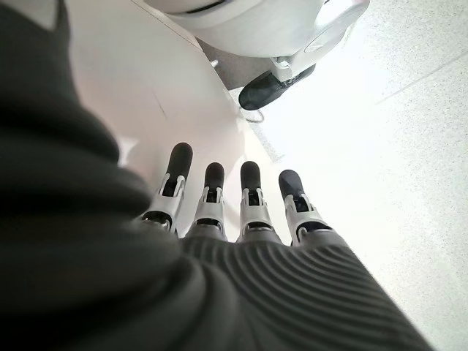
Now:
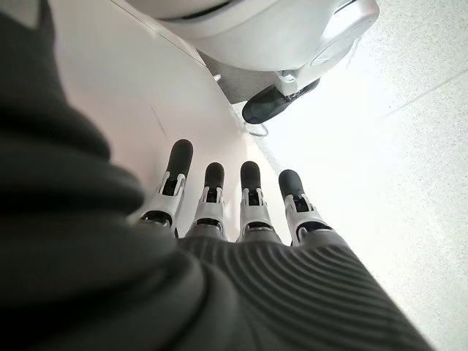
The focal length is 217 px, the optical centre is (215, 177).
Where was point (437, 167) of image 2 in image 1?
[426, 153]
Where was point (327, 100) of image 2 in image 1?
[322, 86]
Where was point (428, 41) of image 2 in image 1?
[423, 28]
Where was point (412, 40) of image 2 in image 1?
[407, 27]
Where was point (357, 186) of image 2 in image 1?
[349, 171]
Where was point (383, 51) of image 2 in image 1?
[378, 37]
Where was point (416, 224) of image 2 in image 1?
[403, 207]
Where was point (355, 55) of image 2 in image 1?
[350, 41]
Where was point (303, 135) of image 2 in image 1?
[298, 121]
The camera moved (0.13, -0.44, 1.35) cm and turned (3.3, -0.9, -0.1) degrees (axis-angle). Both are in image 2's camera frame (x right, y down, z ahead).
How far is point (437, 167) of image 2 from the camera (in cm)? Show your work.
Same point in image 1: (426, 153)
Lens distortion: small
Without the rotation = (426, 153) rotated by (-3.3, 0.9, 0.1) degrees = (432, 166)
Disparity in x = 432 - 437 = -5 px, too small to triangulate
Depth by eye: about 43.7 cm
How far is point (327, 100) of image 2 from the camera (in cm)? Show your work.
Same point in image 1: (322, 86)
Lens distortion: small
Without the rotation = (322, 86) rotated by (-3.3, 0.9, 0.1) degrees = (324, 100)
Disparity in x = 324 - 327 = -3 px, too small to triangulate
Depth by eye: about 46.7 cm
